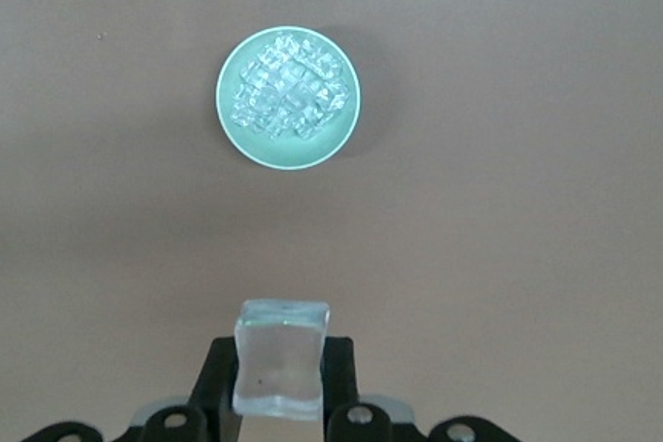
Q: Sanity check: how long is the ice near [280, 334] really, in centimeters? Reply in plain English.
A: I make the ice near [280, 334] about 3.1 cm.
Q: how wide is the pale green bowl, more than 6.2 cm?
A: Yes.
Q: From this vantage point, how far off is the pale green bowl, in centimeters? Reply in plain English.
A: Depth: 57.7 cm.
